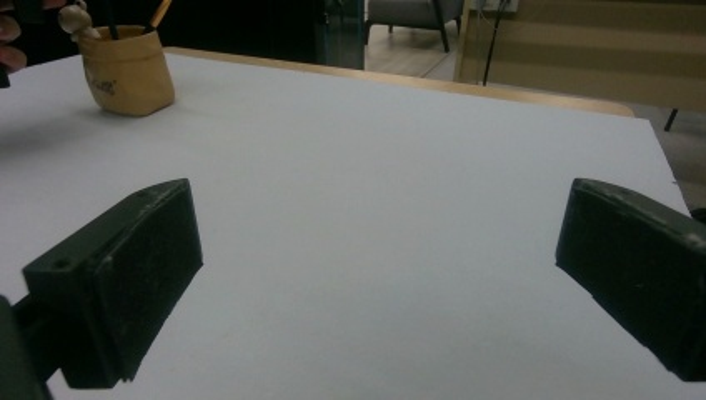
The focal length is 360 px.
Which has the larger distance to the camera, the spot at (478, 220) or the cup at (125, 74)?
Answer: cup at (125, 74)
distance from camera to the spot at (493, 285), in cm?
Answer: 19.0
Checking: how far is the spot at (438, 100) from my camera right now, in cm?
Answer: 40.7
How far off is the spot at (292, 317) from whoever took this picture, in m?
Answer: 0.178
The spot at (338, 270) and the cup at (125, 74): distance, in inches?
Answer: 12.4
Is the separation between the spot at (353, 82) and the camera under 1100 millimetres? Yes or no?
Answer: yes
